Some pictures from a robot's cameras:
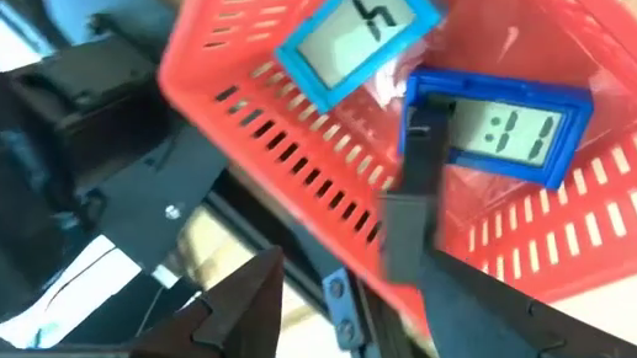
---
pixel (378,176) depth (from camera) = 186 millimeters
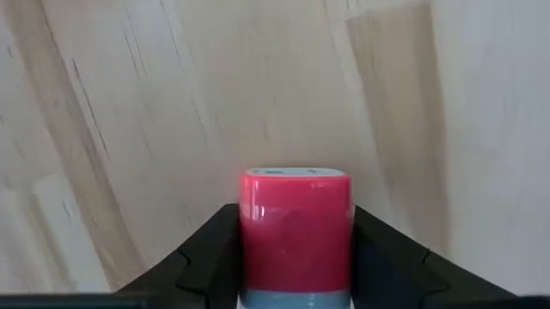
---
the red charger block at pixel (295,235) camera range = 83 millimeters
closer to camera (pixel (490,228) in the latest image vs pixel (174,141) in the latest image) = pixel (174,141) in the latest image
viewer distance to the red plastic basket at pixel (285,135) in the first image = 174 millimeters
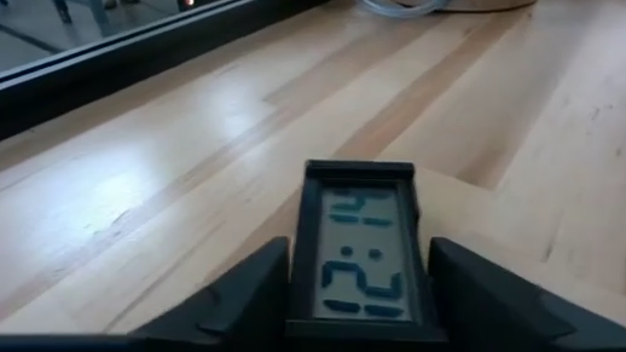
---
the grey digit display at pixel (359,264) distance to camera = 96 millimeters
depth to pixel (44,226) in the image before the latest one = 96 millimeters
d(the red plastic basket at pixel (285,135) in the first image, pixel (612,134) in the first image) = 124 millimeters
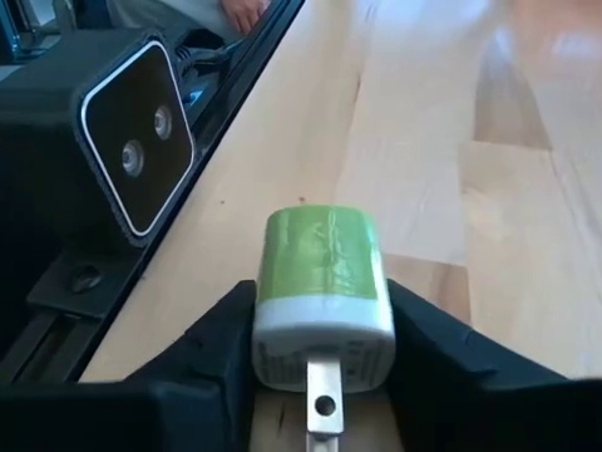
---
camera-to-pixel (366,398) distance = 96 millimeters
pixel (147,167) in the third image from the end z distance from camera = 102 millimeters
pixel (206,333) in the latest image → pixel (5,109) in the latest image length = 74 millimeters
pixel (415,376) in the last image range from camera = 78 millimeters
